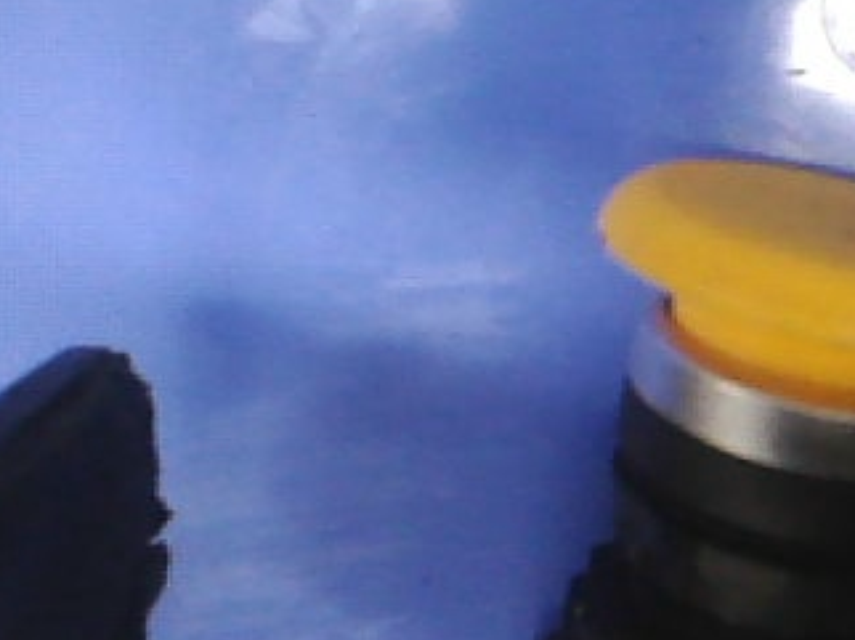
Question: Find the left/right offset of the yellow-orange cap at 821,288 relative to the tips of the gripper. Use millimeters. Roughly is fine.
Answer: It's 19 mm right.

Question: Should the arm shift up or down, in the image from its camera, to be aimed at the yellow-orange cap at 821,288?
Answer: I'd say up.

